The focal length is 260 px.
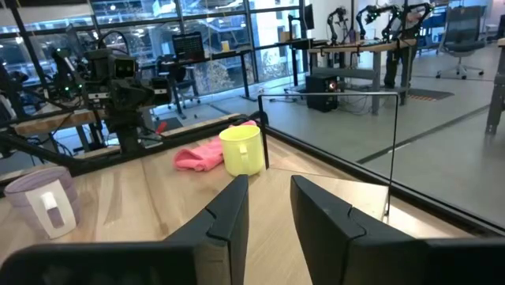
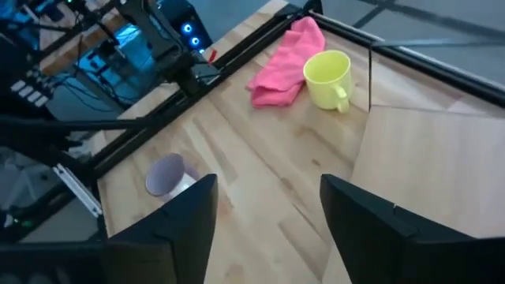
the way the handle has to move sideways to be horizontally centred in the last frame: left.
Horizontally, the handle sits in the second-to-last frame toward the left.
